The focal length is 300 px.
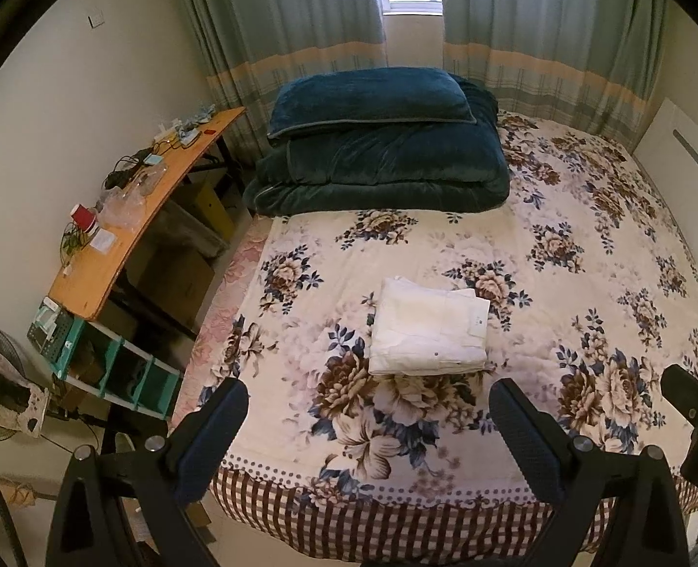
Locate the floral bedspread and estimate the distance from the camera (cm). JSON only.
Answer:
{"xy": [584, 303], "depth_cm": 63.2}

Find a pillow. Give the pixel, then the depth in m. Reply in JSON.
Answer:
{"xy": [371, 98], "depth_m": 0.809}

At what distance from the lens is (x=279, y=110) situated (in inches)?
33.47

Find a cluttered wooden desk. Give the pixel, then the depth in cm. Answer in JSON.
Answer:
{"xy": [147, 215], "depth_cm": 81.7}

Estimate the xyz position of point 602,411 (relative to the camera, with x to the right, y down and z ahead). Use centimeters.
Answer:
(58.8, 29.8, 46.1)

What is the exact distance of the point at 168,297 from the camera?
122.9cm

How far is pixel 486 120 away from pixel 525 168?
0.243m

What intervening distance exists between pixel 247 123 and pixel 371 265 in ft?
5.093

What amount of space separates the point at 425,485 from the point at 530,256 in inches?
25.81

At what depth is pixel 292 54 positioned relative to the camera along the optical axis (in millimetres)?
1285

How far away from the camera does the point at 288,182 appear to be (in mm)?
907

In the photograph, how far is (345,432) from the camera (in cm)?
56.0

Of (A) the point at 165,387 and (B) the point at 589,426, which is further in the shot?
(A) the point at 165,387

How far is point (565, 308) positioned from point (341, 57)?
157.4 centimetres

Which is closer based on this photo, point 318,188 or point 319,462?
point 319,462

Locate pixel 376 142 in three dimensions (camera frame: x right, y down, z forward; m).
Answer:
(0.076, -0.416, 0.812)

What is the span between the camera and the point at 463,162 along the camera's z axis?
2.463 ft

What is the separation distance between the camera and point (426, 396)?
1.886ft

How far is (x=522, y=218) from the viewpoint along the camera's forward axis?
0.809 m

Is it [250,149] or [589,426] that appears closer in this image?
[589,426]
